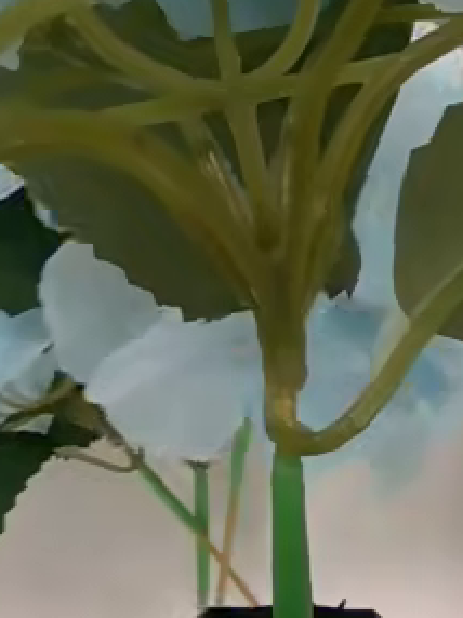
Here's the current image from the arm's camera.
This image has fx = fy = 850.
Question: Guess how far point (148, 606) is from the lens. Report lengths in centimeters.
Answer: 36.1 centimeters

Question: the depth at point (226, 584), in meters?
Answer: 0.358 meters

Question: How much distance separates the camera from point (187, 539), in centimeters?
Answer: 35.9 centimeters

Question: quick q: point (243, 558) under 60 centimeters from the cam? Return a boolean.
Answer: true

